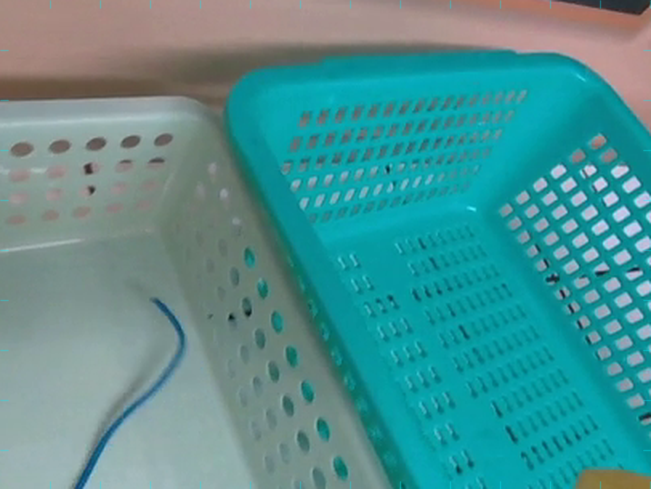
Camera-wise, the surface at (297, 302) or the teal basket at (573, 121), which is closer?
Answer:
The surface at (297, 302).
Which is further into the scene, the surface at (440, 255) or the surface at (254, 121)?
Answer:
The surface at (440, 255).
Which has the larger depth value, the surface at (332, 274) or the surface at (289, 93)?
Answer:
The surface at (289, 93).
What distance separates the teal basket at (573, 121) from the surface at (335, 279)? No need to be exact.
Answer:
10 inches.
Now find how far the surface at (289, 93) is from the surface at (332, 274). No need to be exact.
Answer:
3 inches.
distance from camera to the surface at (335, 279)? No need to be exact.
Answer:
9 inches.
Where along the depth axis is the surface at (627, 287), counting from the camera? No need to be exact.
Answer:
15 inches.
